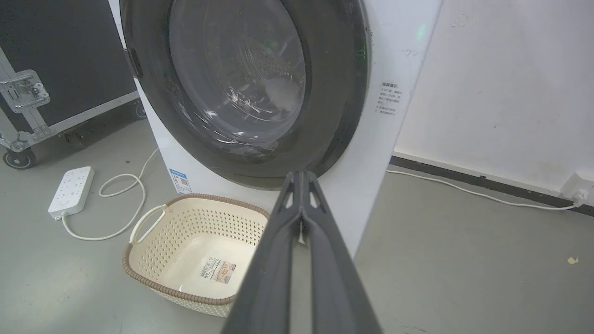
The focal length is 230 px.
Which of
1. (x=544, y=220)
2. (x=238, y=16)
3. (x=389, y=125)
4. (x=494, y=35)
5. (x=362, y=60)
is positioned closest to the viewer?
(x=362, y=60)

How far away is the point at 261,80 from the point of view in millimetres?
445

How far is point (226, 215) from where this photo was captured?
62.4 centimetres

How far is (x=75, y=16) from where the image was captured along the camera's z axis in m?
0.824

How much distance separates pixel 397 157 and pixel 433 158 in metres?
0.131

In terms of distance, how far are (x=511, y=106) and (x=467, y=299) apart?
0.607 metres

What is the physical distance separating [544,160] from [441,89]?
438mm

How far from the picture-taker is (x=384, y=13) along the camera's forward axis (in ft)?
0.913

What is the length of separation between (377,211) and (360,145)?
0.462 m

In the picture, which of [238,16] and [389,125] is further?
[238,16]

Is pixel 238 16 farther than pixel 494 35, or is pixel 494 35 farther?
pixel 494 35

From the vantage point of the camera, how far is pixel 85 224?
70.7 centimetres

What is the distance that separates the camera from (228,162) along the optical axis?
1.653ft

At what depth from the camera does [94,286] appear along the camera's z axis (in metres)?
0.557

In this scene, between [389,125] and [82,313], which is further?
[82,313]

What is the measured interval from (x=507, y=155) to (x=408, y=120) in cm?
36.0

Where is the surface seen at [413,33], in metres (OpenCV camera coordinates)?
(0.147, -0.164, 0.276)

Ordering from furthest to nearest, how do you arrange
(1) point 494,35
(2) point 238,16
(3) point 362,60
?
(1) point 494,35 > (2) point 238,16 > (3) point 362,60

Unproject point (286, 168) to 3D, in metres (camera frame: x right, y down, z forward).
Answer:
(-0.018, 0.006, 0.434)

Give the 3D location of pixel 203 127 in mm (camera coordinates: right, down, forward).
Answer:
(-208, -86, 514)

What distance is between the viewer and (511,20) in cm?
59.2

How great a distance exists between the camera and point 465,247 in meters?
0.671

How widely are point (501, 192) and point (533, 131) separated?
25.5 cm
